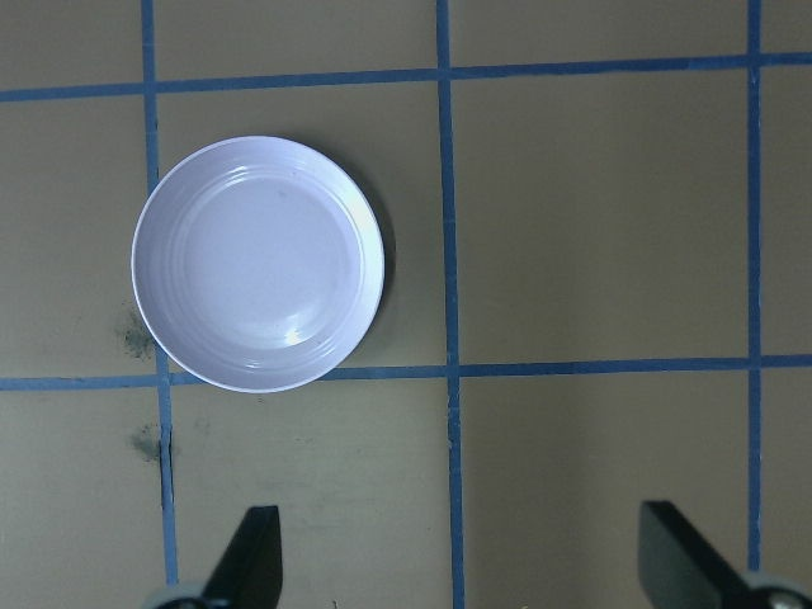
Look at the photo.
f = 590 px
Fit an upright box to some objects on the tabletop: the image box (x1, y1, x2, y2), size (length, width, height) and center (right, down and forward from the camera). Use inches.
white plate: [132, 136, 383, 392], [7.7, 7.6, 1.0], [-4.6, -1.2, 18.7] in

